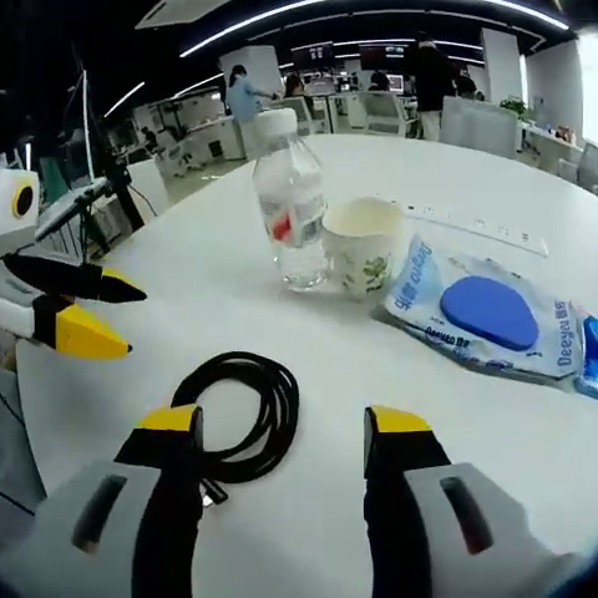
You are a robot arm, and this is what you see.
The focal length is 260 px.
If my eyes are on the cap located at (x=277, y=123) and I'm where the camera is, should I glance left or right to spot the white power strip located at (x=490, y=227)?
Right
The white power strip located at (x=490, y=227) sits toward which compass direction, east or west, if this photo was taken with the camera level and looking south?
West
